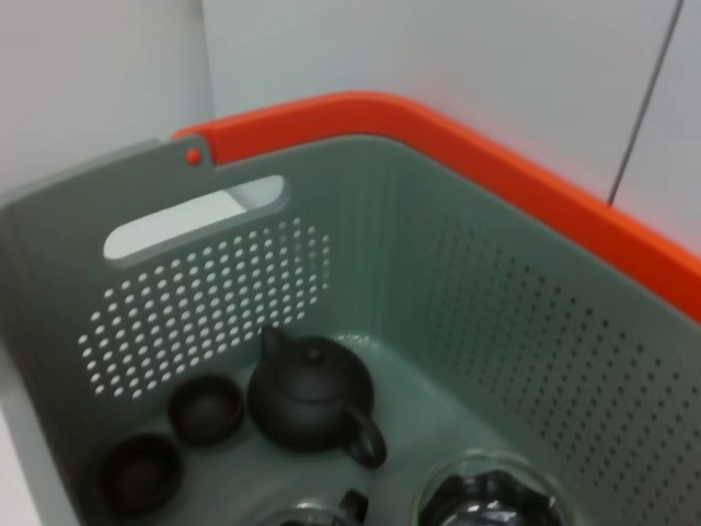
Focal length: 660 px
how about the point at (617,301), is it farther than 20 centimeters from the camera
yes
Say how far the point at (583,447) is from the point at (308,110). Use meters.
0.257
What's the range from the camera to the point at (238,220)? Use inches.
16.3
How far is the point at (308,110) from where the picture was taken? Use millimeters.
398
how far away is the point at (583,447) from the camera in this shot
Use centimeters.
39.2
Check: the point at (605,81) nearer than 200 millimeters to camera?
no
